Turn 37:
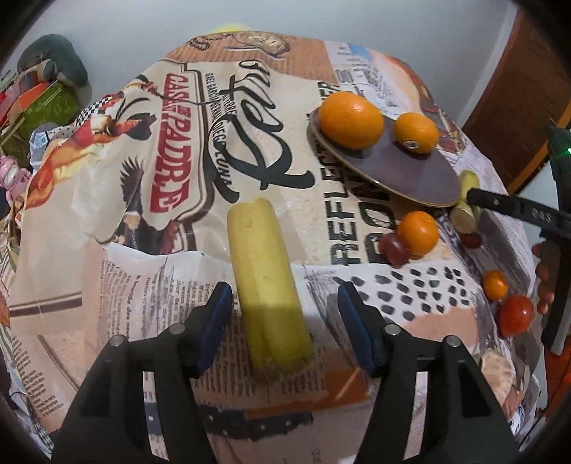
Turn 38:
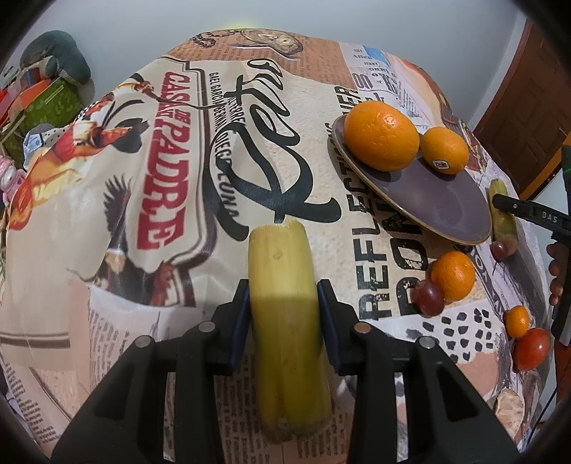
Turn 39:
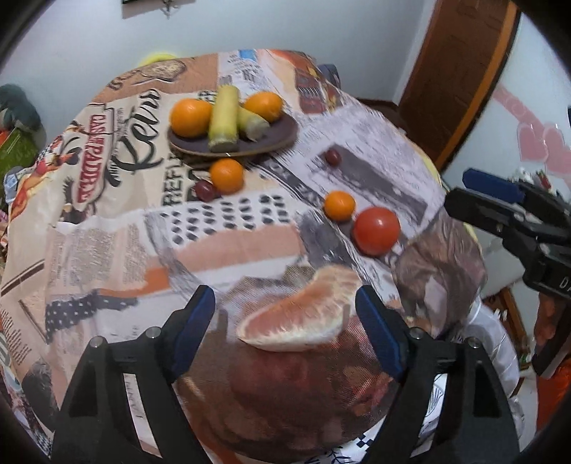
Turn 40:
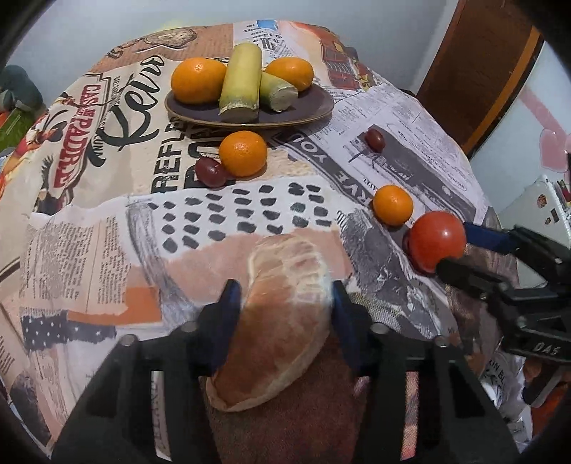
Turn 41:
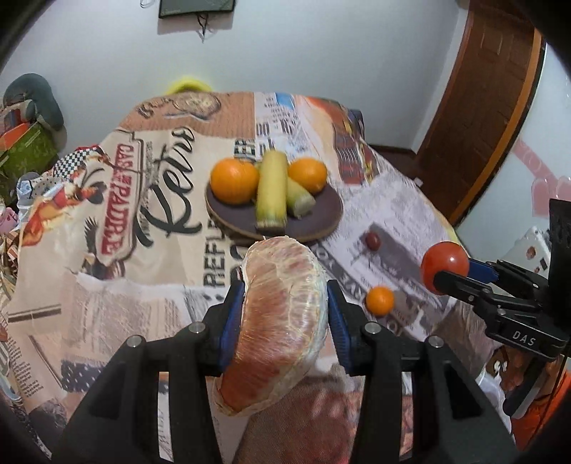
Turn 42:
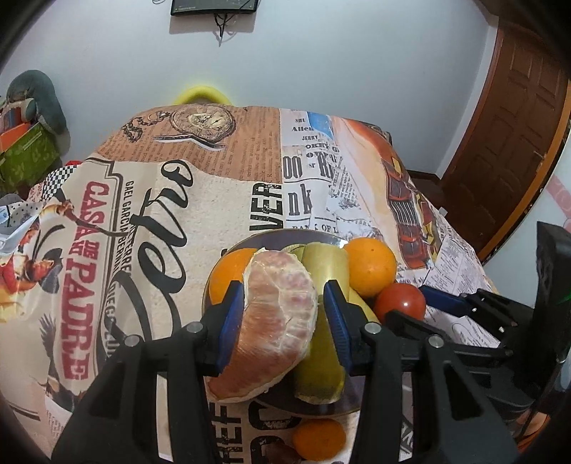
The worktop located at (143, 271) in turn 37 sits 4.8 inches from the camera.
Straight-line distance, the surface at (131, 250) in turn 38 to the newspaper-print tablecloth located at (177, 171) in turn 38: 2.9 inches.
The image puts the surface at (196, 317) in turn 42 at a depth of 6.4 inches.
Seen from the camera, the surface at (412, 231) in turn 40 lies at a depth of 5.7 inches.
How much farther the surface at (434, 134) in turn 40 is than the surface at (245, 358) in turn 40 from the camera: 6.9 inches.
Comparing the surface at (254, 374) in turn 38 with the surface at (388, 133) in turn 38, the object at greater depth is the surface at (388, 133) in turn 38.
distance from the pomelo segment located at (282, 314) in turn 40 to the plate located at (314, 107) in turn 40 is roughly 8.6 inches
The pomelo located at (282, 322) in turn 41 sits 3.6 inches from the camera.
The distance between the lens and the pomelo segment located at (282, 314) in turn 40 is 3.9 inches.
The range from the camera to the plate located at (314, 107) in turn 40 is 8.7 inches.
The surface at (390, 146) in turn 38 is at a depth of 5.6 inches.
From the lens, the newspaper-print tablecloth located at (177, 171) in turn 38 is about 6.1 inches away.
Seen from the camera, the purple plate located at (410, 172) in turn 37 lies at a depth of 8.5 inches.
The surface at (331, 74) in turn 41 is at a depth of 46.7 inches.
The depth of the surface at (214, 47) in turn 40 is 12.6 inches.
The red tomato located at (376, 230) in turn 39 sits 7.5 inches from the camera.
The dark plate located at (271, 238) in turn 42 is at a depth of 9.0 inches.
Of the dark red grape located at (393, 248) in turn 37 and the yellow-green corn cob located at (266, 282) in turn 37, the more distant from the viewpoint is the dark red grape.
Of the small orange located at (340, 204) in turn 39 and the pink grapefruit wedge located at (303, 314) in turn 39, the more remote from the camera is the small orange.
